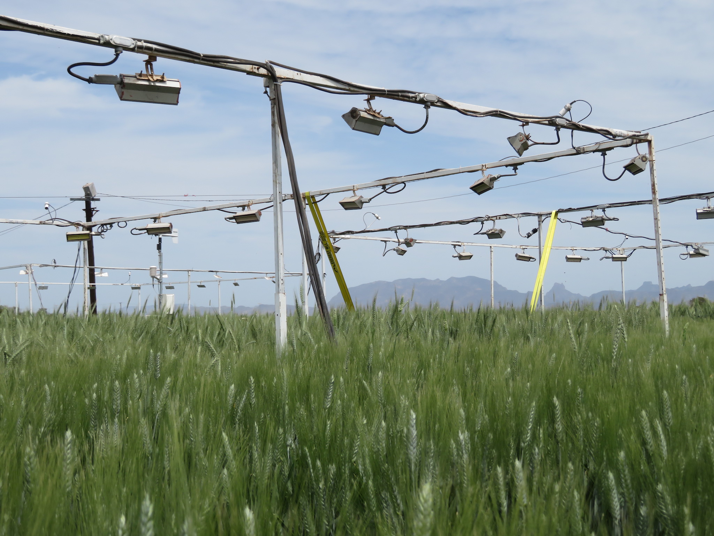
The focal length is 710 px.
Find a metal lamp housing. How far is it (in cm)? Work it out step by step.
Position in the image: (147, 89)
Opposite edges: (94, 82), (179, 92)
Apparent span = sqrt((179 - 94)^2 + (92 - 82)^2) = 86 px
Actual span ≈ 37.9 cm
Distance = focal length * actual span / apparent span = 710 * 37.9 / 86 = 312.9 cm
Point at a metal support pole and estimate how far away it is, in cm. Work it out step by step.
Position in the image: (278, 224)
Opposite edges: (270, 81), (278, 353)
Apparent span = sqrt((278 - 270)^2 + (353 - 81)^2) = 272 px
Actual span ≈ 122.5 cm
Distance = focal length * actual span / apparent span = 710 * 122.5 / 272 = 319.8 cm
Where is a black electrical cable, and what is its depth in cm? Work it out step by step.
Position in the image: (301, 209)
Opposite edges: (268, 63), (331, 337)
Apparent span = sqrt((331 - 268)^2 + (337 - 63)^2) = 281 px
Actual span ≈ 125.7 cm
Distance = focal length * actual span / apparent span = 710 * 125.7 / 281 = 317.6 cm
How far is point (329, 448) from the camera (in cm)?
167.3
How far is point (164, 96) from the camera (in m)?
3.183
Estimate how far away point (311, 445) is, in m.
1.680
